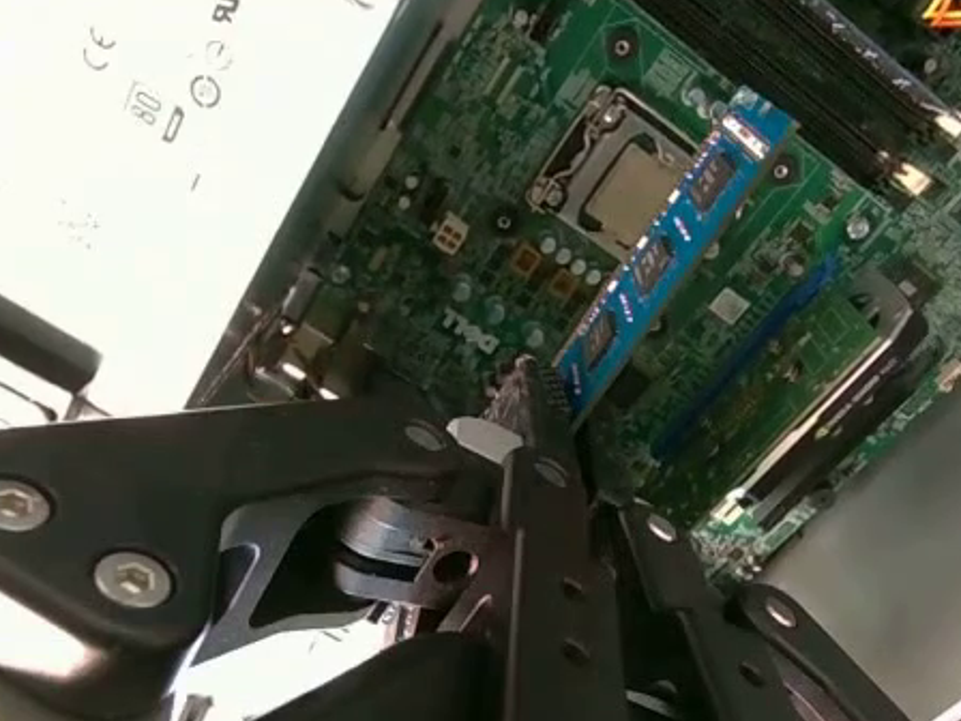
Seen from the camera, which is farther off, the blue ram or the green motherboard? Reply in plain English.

Of the blue ram and the green motherboard, the one with the larger depth is the green motherboard.

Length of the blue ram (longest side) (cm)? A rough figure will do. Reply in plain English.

The real-world length of the blue ram comes to approximately 6 centimetres.

